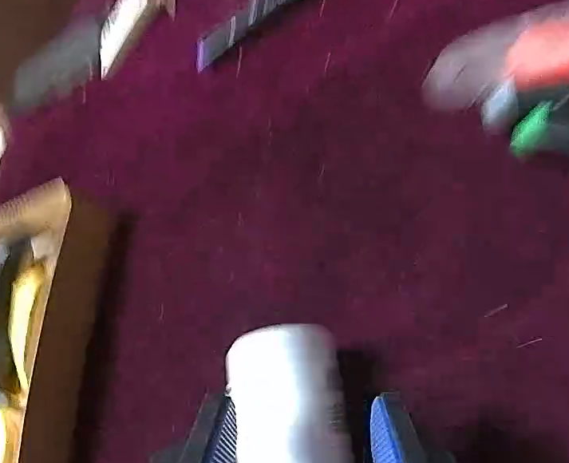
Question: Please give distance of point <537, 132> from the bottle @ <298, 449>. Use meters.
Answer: I'd say 0.127 meters.

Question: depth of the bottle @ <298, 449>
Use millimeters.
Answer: 134 millimeters or so.

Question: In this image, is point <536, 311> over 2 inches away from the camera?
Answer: Yes

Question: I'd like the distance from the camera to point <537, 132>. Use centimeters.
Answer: Point <537, 132> sits about 14.7 centimeters away.

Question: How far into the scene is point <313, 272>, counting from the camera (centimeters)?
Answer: About 18.9 centimeters from the camera.

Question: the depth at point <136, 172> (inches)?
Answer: Depth: 11.5 inches.

